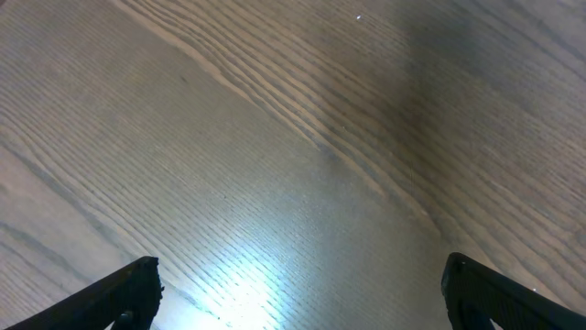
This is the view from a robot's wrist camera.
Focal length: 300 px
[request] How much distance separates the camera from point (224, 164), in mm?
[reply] 288 mm.
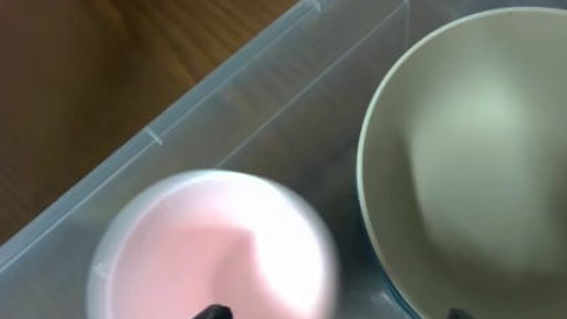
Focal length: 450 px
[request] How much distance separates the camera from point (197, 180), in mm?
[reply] 179 mm.
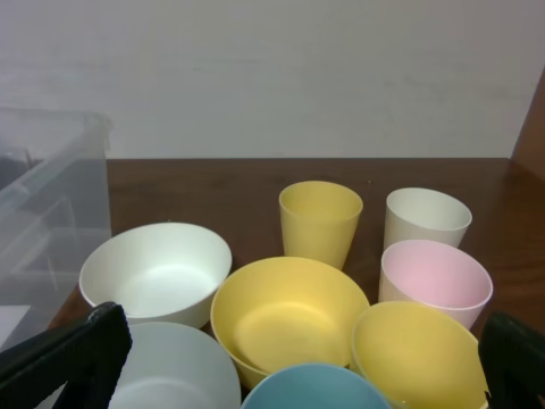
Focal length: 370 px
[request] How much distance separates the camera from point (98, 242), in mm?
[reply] 396 mm.
